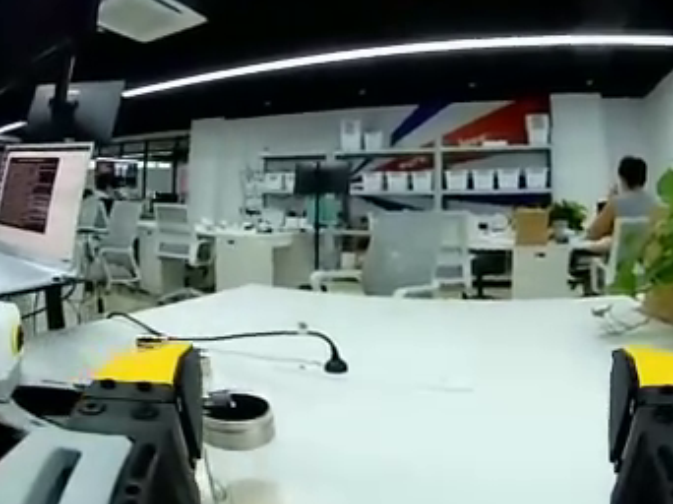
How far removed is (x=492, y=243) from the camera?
291.8 cm

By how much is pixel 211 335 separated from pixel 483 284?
2.94 m

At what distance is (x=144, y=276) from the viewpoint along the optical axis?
4.05 meters

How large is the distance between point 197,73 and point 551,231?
401.6 centimetres

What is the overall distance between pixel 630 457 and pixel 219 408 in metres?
0.25

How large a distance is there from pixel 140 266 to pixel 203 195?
1.66 meters

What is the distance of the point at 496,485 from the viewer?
32.7 cm

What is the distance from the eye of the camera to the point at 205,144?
5.43m

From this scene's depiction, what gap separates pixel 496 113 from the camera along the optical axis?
4.79m

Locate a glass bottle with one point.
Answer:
(244,471)

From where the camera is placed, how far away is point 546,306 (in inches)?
39.93

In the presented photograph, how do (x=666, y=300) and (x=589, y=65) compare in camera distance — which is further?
(x=589, y=65)

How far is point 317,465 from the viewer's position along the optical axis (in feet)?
1.28

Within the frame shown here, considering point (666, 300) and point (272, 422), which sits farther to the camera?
point (666, 300)

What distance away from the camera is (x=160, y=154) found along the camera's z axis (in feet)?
17.41

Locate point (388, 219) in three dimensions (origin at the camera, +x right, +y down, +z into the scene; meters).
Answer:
(0.274, -0.171, 2.182)

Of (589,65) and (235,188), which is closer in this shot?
(589,65)

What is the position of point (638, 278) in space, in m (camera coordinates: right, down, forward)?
(0.545, 0.077, 0.622)
